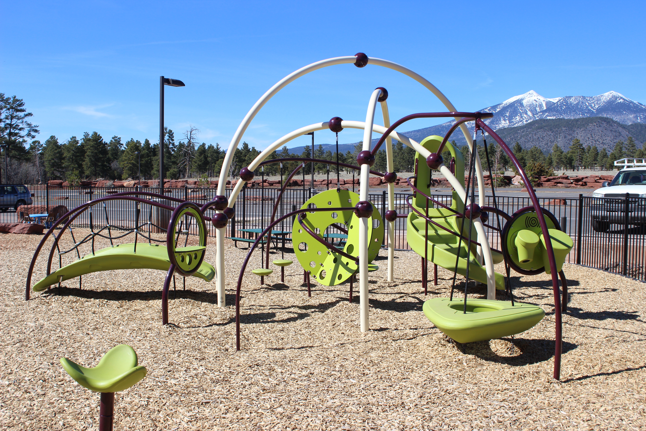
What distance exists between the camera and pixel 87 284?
7094 millimetres

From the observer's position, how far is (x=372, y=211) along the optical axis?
187 inches

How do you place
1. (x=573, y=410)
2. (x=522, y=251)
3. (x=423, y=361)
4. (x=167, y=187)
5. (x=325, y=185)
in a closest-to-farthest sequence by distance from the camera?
1. (x=573, y=410)
2. (x=423, y=361)
3. (x=522, y=251)
4. (x=167, y=187)
5. (x=325, y=185)

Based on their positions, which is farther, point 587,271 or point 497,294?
point 587,271

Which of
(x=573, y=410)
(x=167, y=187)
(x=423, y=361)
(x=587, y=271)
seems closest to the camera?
(x=573, y=410)

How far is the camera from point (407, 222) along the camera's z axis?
6.89 metres

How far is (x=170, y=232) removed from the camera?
4.87 metres

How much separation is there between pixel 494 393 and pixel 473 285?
161 inches

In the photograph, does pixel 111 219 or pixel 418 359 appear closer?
pixel 418 359

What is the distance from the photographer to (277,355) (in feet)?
13.9

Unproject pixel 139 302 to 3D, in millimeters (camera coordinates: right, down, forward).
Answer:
(-2606, 1238, 6098)

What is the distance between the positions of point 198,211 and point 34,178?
229 feet

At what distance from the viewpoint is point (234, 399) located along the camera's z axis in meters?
3.28

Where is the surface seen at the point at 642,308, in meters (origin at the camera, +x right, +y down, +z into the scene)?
(4.30, 1.25, 5.78)

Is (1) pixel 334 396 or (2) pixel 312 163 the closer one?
(1) pixel 334 396

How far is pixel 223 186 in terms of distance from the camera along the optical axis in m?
5.77

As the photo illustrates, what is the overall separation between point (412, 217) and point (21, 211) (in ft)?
54.7

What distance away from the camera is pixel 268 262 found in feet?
26.0

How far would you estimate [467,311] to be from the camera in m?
4.28

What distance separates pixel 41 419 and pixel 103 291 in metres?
3.95

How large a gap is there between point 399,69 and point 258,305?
378cm

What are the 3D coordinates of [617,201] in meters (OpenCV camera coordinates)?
(5.69, -0.26, 8.30)

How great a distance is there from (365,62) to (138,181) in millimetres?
52907
